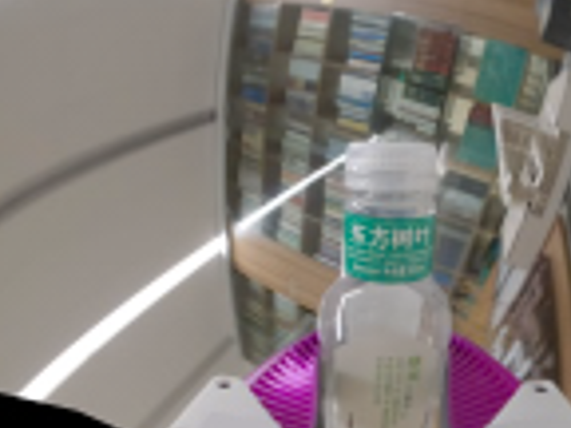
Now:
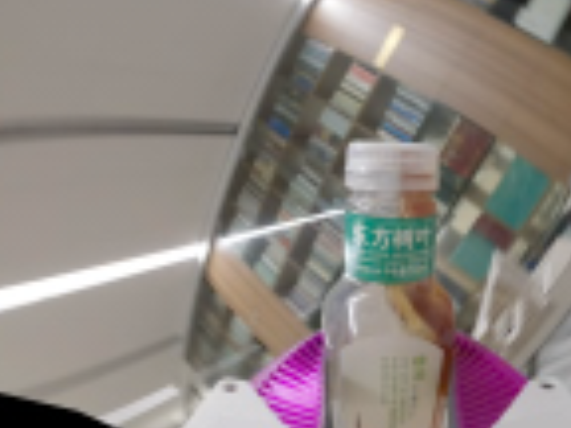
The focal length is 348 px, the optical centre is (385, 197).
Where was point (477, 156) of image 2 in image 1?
[450, 50]
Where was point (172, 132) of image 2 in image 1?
[154, 139]
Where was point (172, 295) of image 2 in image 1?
[210, 298]
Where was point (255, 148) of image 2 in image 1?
[238, 123]
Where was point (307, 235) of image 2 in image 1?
[315, 186]
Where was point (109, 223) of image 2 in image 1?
[125, 251]
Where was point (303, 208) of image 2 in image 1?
[302, 161]
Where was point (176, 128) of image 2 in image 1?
[157, 134]
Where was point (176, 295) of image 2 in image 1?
[213, 296]
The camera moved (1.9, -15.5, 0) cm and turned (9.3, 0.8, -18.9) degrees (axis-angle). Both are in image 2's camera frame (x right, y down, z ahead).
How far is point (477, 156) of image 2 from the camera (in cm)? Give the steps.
In image 1: (450, 50)
Lens distortion: too large to triangulate
Estimated depth ≈ 227.4 cm
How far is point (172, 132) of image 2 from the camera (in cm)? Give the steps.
In image 1: (154, 139)
Lens distortion: too large to triangulate
Estimated depth ≈ 247.9 cm
